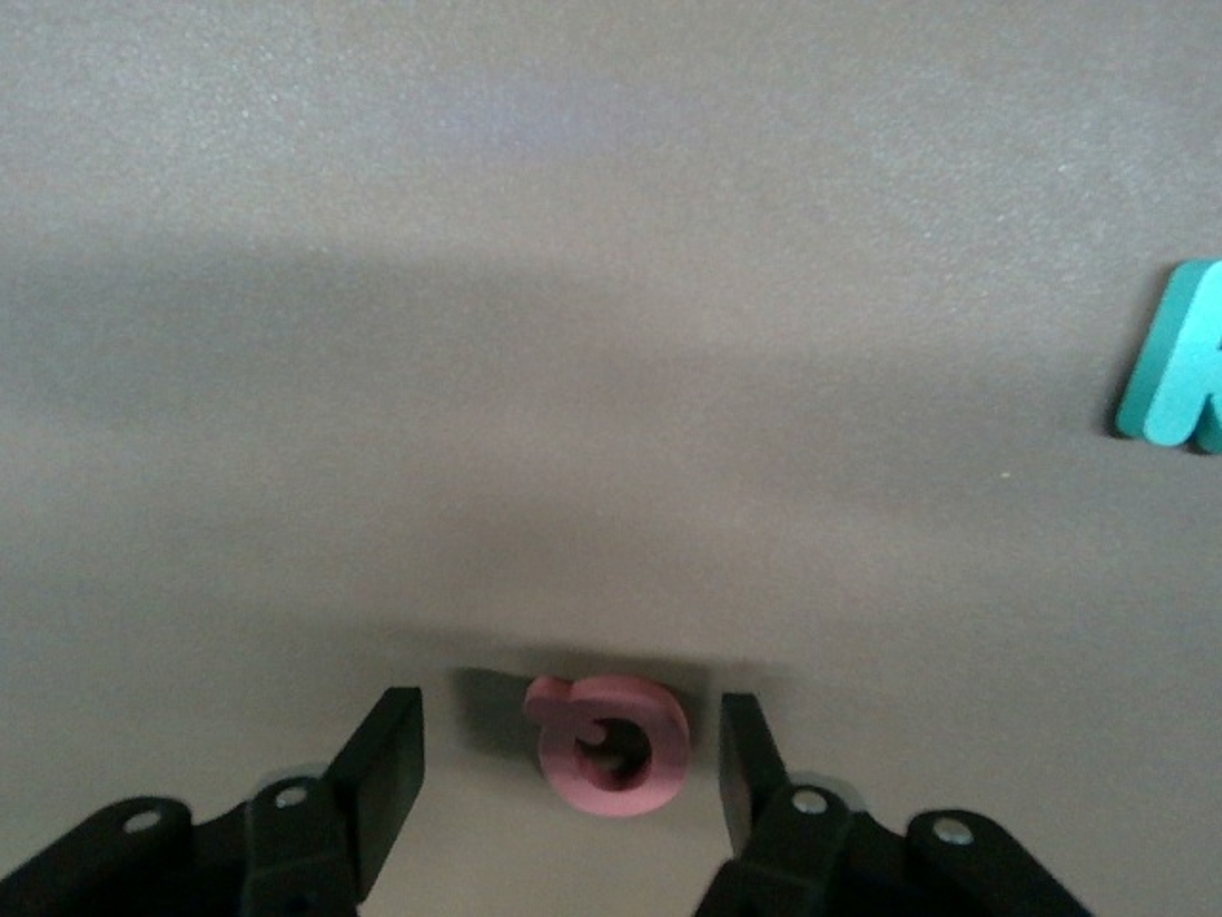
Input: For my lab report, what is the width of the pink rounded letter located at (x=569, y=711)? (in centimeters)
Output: 3.2 centimeters
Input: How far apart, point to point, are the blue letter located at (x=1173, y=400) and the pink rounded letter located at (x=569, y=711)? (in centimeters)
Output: 13.0 centimeters
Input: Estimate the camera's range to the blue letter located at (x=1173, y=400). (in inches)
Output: 5.2 inches
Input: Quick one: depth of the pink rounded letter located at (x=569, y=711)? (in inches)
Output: 6.2 inches
